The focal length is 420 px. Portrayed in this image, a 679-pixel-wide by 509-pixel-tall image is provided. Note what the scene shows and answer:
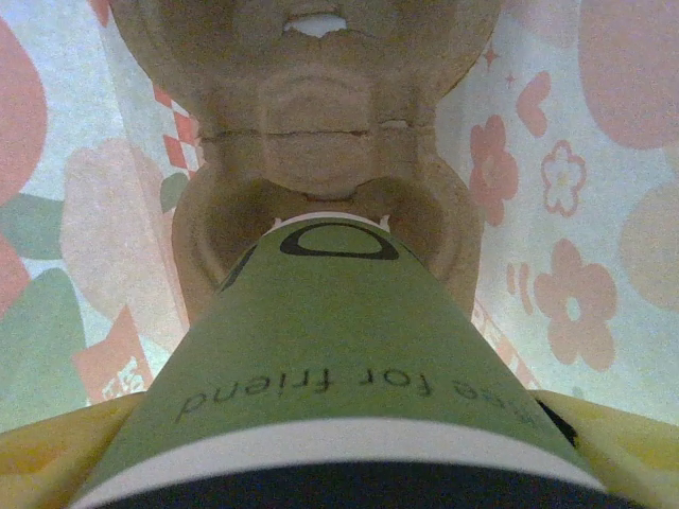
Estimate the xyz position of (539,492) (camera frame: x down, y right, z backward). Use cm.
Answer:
(2.7, 2.3, -4.6)

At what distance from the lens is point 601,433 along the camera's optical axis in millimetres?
69

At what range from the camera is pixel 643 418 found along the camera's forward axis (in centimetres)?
7.4

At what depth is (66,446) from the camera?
69 mm

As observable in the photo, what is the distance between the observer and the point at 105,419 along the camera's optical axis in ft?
0.251

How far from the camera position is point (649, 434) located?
7.0cm

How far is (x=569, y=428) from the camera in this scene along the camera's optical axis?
0.241 ft

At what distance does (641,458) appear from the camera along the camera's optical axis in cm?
7.0

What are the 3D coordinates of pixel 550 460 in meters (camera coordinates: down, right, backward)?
(0.026, 0.027, -0.052)

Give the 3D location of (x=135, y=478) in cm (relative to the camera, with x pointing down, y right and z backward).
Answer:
(2.7, -2.4, -5.0)

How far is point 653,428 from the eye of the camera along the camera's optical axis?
0.071 metres

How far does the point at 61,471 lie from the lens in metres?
0.061
